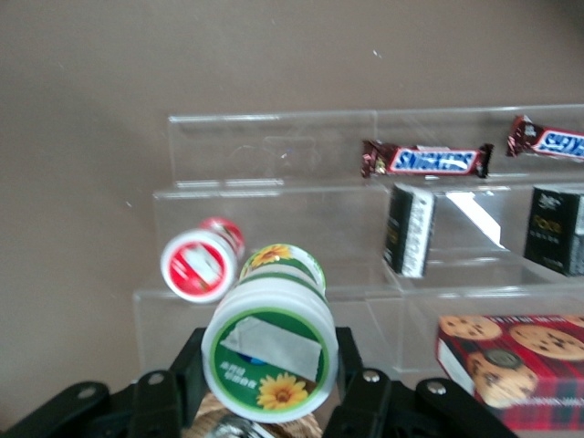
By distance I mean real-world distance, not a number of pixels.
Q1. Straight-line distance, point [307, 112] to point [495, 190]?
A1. Approximately 0.245 metres

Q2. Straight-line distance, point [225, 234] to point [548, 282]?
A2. Approximately 0.298 metres

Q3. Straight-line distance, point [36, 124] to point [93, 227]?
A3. Approximately 0.138 metres

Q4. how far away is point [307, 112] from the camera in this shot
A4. Approximately 0.419 metres

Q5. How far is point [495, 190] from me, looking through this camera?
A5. Approximately 0.421 metres

